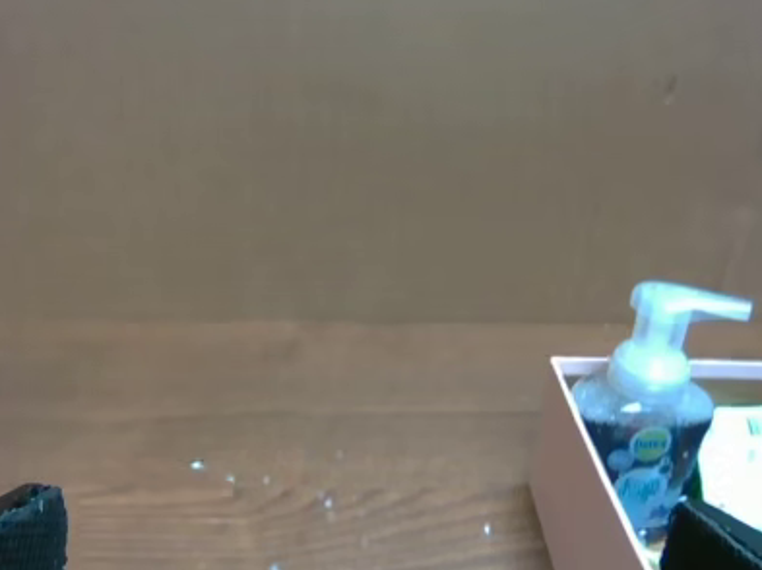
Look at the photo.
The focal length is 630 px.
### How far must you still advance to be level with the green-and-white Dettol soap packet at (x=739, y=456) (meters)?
Around 0.230 m

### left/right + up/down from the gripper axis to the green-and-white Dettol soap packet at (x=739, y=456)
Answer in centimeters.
23.1 cm right / 18.1 cm down

